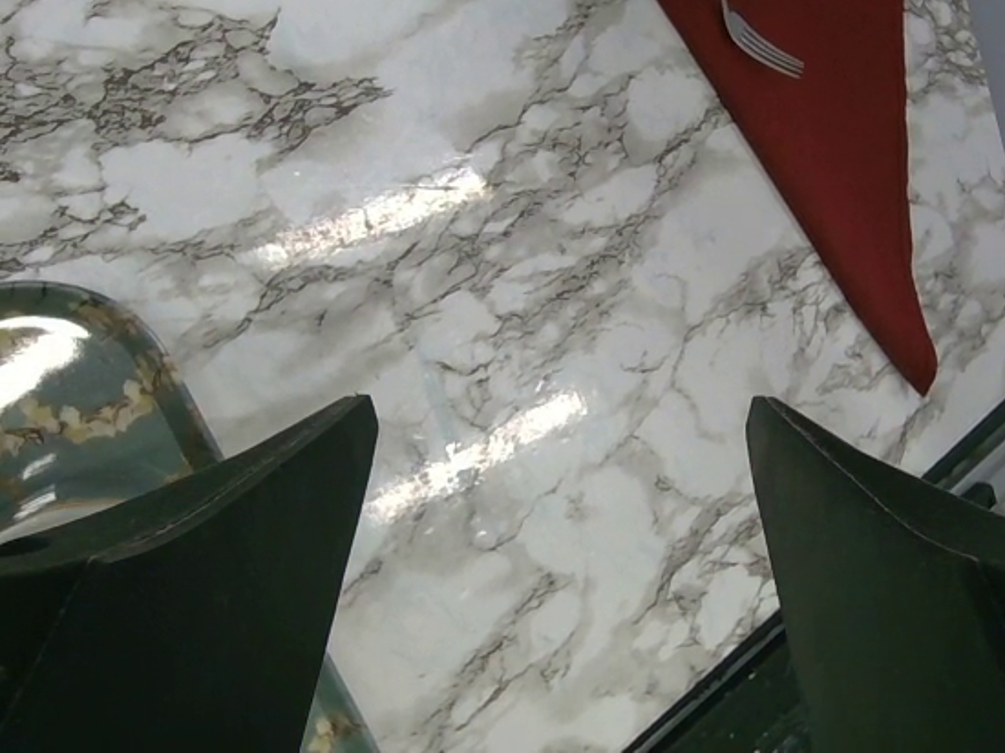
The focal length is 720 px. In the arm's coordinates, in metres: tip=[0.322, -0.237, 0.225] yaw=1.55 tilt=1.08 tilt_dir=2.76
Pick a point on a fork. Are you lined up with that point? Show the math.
Fork: pixel (744, 35)
Spot straight below the gripper: (325, 404)
Error right in the picture ~ 0.256 m
Error up in the picture ~ 0.240 m
Picture right, in the arm's axes = (cos(yaw), sin(yaw)) = (cos(1.55), sin(1.55)) = (0.021, 1.000)
Picture up, in the arm's axes = (-sin(yaw), cos(yaw)) = (-1.000, 0.021)
Move = error right * picture right + error up * picture up = 0.256 * (0.021, 1.000) + 0.240 * (-1.000, 0.021) = (-0.235, 0.261) m
New position = tip + move = (0.322, -0.237) + (-0.235, 0.261) = (0.087, 0.024) m
Distance to move = sqrt((-0.235)**2 + 0.261**2) = 0.351 m
Lined up (within 0.02 m)? 0.351 >= 0.02, so no
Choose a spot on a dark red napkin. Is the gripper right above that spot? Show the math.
Dark red napkin: pixel (826, 132)
Spot straight below the gripper: (325, 404)
Error right in the picture ~ 0.339 m
Error up in the picture ~ 0.192 m
Picture right, in the arm's axes = (cos(yaw), sin(yaw)) = (cos(1.55), sin(1.55)) = (0.021, 1.000)
Picture up, in the arm's axes = (-sin(yaw), cos(yaw)) = (-1.000, 0.021)
Move = error right * picture right + error up * picture up = 0.339 * (0.021, 1.000) + 0.192 * (-1.000, 0.021) = (-0.185, 0.343) m
New position = tip + move = (0.322, -0.237) + (-0.185, 0.343) = (0.137, 0.106) m
Distance to move = sqrt((-0.185)**2 + 0.343**2) = 0.390 m
Lined up (within 0.02 m)? 0.390 >= 0.02, so no
